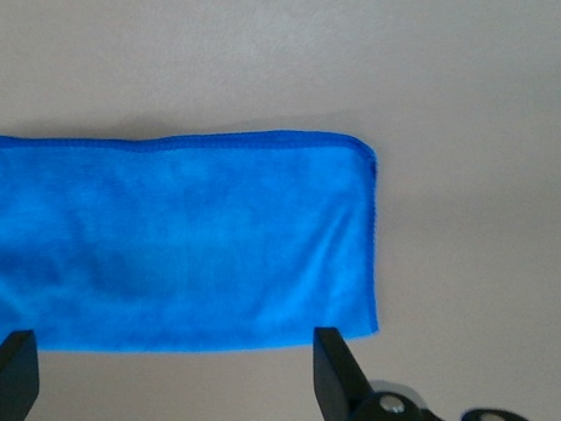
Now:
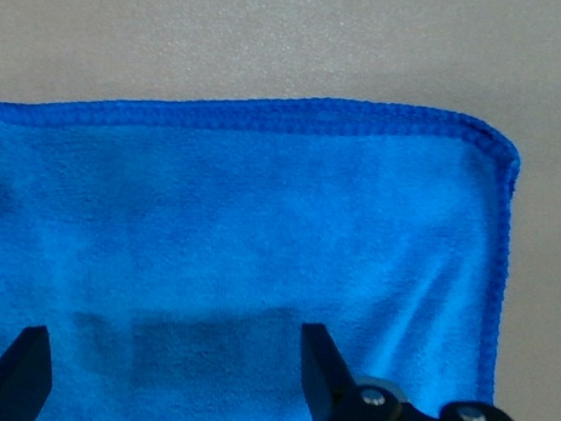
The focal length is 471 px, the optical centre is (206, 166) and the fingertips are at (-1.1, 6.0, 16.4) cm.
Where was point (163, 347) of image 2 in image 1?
[203, 259]
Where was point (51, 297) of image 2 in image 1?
[146, 236]
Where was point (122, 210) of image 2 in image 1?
[181, 190]
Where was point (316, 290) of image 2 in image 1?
[280, 227]
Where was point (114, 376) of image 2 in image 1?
[179, 275]
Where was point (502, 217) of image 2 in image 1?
[371, 186]
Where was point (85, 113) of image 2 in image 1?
[162, 144]
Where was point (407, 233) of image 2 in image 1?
[325, 196]
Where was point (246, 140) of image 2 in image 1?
[242, 153]
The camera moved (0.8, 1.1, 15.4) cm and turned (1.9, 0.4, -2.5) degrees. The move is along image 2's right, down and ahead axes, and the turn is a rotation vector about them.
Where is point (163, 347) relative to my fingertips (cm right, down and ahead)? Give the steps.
Match in image 1: (203, 259)
Lens distortion: small
With the camera's turn undone = (203, 259) rotated by (-1.9, -0.4, 2.5) degrees = (195, 275)
Shift in y = 275 - 347 = -72 px
Pixels from centre = 275 - 166 = 109 px
Depth = (focal length * move down - pixels from centre * move ahead) / shift = (471 * 1.1 - 109 * 15.4) / (-72) = (518.1 - 1678.6) / (-72) = -1160.5 / (-72) = 16.1 cm
Right of the camera = (x - centre x) * depth / focal length = (163 - 206) * 16.1 / 471 = -1.5 cm
Down from the camera = (y - centre y) * depth / focal length = (347 - 166) * 16.1 / 471 = 6.2 cm
From the fingertips = (right, down, depth) - fingertips = (-1.5, 6.2, 16.1) - (-1.1, 6.0, 16.4) = (-0.4, 0.2, -0.3) cm
Between the fingers? yes
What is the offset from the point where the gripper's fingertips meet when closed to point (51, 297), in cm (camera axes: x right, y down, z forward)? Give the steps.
Match in image 1: (146, 236)
Lens distortion: small
With the camera's turn undone = (146, 236) rotated by (-1.9, -0.4, 2.5) degrees = (139, 249)
Shift in x = 139 - 51 = 88 px
Pixels from centre = 139 - 206 = -67 px
Depth = (focal length * move right - pixels from centre * move ahead) / shift = (471 * 0.8 - (-67) * 15.4) / 88 = (376.8 - (-1031.8)) / 88 = 1408.6 / 88 = 16.0 cm
Right of the camera = (x - centre x) * depth / focal length = (51 - 206) * 16.0 / 471 = -5.3 cm
Down from the camera = (y - centre y) * depth / focal length = (297 - 166) * 16.0 / 471 = 4.5 cm
From the fingertips = (right, down, depth) - fingertips = (-5.3, 4.5, 16.0) - (-1.1, 6.0, 16.4) = (-4.2, -1.5, -0.4) cm
Between the fingers? maybe
